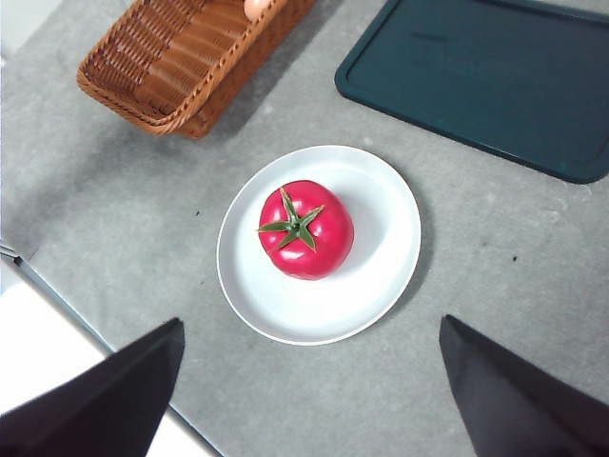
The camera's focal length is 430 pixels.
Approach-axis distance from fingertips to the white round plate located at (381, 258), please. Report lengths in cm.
approximately 22.5 cm

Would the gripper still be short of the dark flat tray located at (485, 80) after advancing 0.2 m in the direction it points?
yep

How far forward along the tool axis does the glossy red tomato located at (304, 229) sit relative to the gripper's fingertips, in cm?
approximately 19.7 cm

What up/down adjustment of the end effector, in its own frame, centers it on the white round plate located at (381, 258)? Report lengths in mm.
down 84 mm

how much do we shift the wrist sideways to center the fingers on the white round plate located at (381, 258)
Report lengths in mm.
right 58 mm

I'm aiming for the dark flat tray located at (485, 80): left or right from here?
right

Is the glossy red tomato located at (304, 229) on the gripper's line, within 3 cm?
nope

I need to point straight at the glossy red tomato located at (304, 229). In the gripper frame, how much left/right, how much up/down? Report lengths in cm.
left 0.6 cm, then down 4.7 cm

